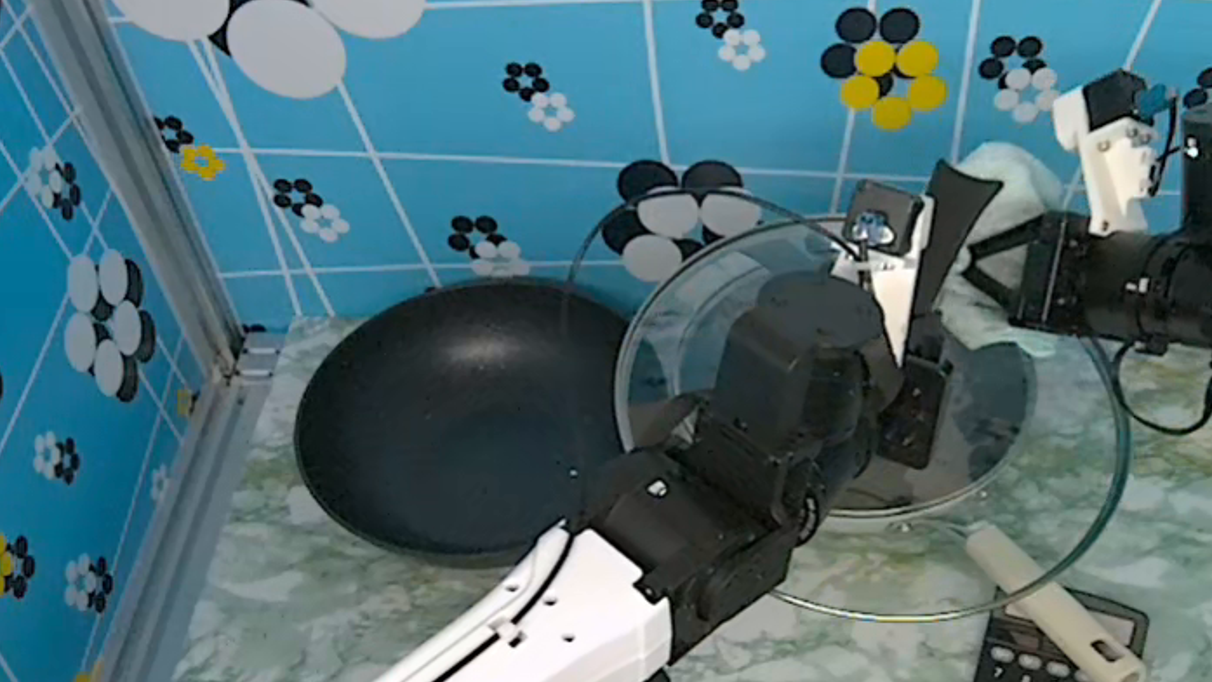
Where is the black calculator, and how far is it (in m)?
(1038, 675), 0.975 m
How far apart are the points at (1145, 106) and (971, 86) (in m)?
0.376
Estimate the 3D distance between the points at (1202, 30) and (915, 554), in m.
0.480
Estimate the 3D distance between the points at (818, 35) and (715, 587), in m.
0.634
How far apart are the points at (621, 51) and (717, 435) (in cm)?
57.9
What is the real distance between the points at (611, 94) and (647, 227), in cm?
13.8
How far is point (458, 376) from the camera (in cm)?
118.3
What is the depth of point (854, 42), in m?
1.037
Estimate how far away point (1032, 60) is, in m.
1.046
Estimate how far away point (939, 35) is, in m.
1.028
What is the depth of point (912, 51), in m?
1.039
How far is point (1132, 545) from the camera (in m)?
1.082
